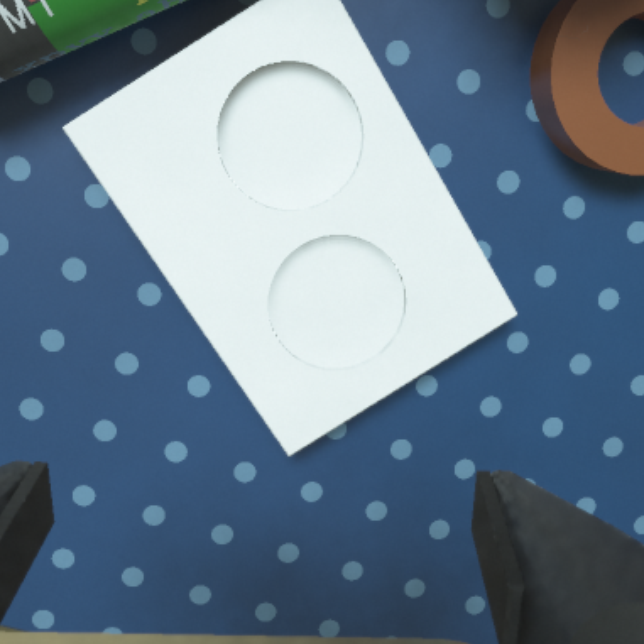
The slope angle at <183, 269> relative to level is 0 deg.
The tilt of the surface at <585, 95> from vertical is 90 deg.
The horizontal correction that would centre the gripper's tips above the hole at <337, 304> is 1.0 in.
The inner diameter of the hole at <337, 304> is 1.6 in.
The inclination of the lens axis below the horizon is 76 deg.
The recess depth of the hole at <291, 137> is 0.2 in.
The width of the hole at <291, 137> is 1.6 in.
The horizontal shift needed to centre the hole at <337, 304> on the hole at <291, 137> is 2.0 in.
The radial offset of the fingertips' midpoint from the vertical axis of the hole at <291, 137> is 2.0 in.
